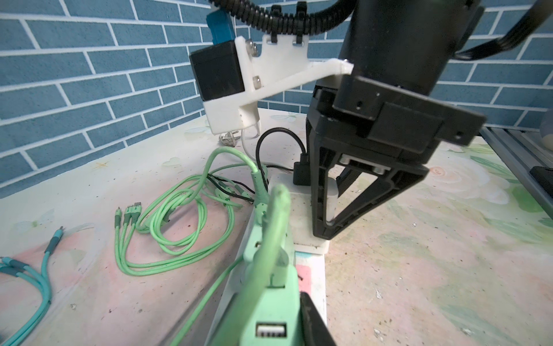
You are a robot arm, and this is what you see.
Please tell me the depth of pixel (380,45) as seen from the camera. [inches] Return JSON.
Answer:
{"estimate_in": 3.5}
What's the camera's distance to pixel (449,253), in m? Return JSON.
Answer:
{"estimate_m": 0.207}
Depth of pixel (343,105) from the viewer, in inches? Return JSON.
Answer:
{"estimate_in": 3.4}
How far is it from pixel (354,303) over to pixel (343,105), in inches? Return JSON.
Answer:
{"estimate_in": 6.2}
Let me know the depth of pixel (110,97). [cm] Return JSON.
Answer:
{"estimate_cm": 41.8}
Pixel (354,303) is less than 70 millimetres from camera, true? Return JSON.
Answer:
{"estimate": false}
